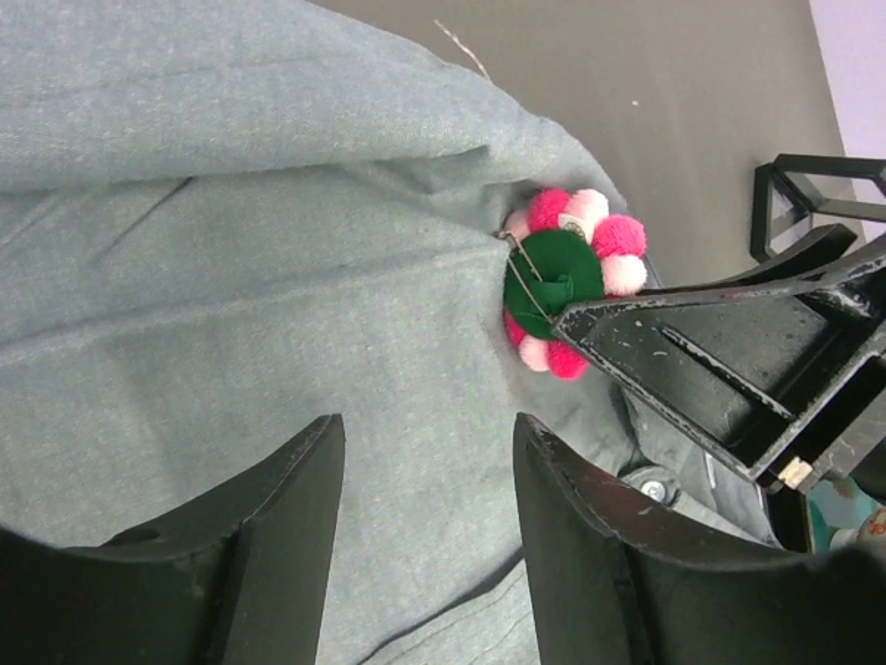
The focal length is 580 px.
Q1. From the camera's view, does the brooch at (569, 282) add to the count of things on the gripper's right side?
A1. yes

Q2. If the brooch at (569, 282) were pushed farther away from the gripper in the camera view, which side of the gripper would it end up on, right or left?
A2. right

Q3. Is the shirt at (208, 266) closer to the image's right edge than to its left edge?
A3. no

